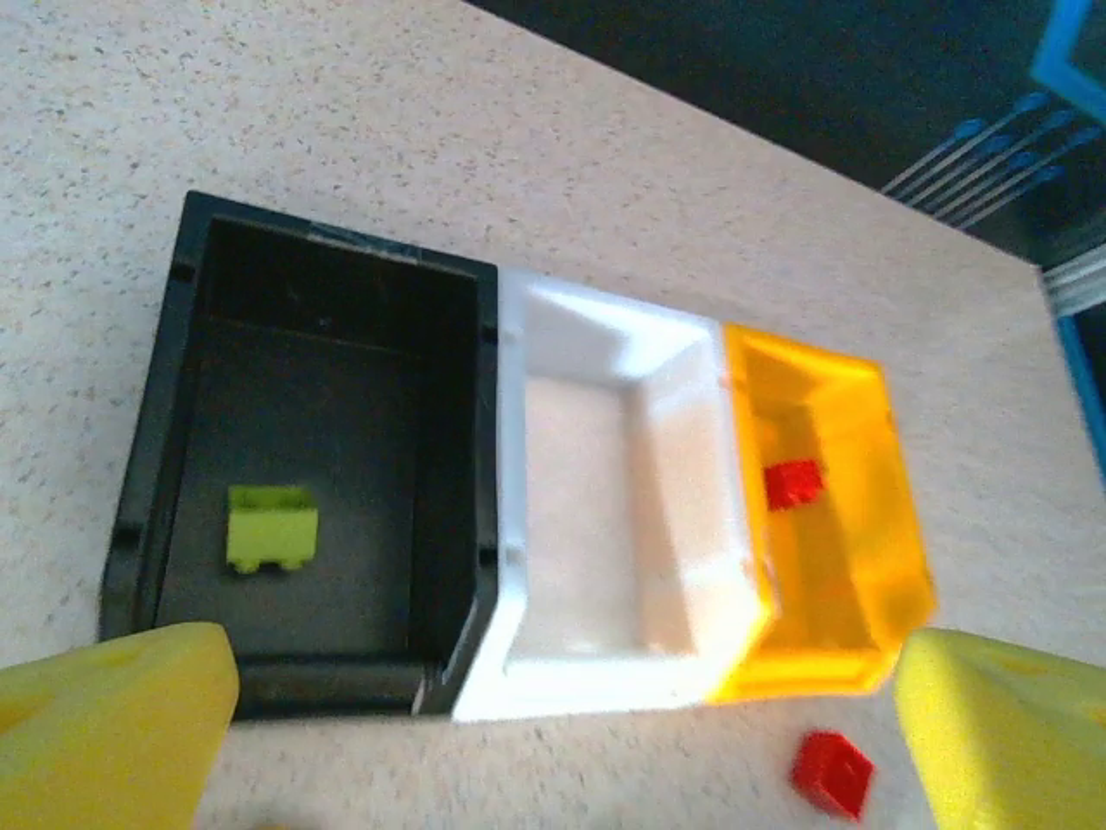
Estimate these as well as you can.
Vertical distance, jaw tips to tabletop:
218mm
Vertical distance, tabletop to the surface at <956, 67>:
117mm
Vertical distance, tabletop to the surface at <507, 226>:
0mm
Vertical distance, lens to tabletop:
306mm
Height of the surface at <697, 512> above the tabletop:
55mm
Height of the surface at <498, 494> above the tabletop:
78mm
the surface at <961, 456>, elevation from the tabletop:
0mm
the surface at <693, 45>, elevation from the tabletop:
40mm
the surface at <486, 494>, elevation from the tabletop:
78mm
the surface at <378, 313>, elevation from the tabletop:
34mm
